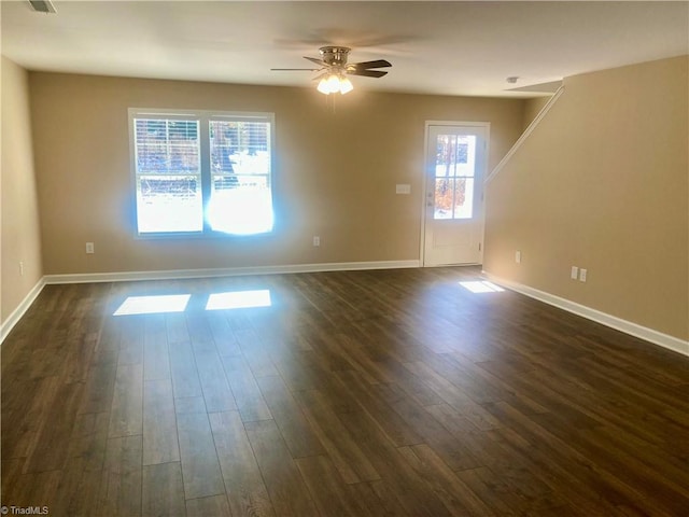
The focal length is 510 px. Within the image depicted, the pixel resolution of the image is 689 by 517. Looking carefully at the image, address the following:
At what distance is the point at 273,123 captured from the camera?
6.48 meters

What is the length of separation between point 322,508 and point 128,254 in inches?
194

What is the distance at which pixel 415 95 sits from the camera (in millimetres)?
6953

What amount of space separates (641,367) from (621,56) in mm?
2521

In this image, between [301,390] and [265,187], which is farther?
[265,187]

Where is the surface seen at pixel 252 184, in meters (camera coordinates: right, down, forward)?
(-1.19, -0.95, 6.55)

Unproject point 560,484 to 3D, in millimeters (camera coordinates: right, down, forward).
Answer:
(987, 1031, 2322)

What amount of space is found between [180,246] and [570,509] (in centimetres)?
534

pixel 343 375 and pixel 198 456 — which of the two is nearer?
pixel 198 456

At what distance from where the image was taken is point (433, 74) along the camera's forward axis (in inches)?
213

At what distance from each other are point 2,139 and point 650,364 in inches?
223

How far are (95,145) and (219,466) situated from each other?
15.7 feet

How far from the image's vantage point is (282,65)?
16.4ft

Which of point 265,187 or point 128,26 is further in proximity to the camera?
point 265,187

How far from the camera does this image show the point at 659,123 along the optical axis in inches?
166

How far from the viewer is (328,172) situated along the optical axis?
6.79 m

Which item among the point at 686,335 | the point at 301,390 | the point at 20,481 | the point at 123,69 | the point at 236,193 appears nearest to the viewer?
the point at 20,481

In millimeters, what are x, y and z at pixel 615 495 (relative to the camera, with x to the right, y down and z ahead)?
(1192, 1045, 2236)

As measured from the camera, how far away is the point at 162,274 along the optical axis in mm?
6355

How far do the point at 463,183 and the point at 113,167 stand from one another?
4652 millimetres

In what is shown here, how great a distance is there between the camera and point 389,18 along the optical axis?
10.9ft

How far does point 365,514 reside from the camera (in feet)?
6.89

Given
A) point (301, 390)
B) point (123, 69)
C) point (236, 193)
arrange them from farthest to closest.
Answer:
1. point (236, 193)
2. point (123, 69)
3. point (301, 390)
